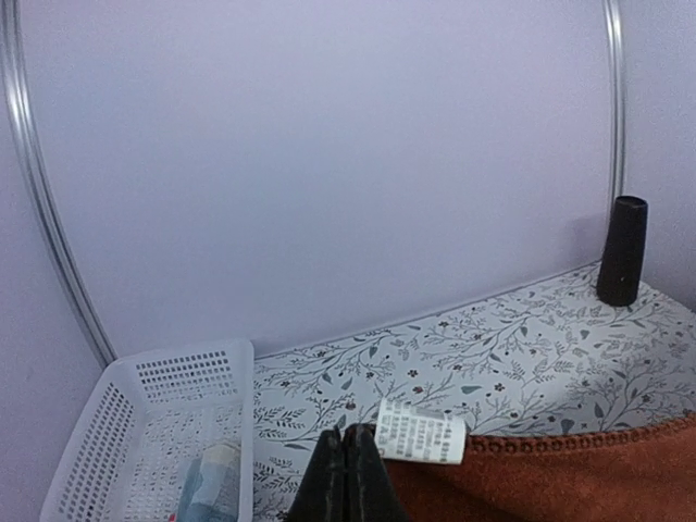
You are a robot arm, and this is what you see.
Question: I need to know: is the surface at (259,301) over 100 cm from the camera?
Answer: no

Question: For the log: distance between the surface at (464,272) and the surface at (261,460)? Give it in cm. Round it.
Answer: 52 cm

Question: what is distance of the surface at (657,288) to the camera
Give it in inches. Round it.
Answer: 26 in

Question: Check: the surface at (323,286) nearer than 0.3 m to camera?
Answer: no

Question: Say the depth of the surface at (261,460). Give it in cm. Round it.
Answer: 45 cm

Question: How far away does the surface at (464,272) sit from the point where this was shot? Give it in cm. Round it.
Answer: 73 cm

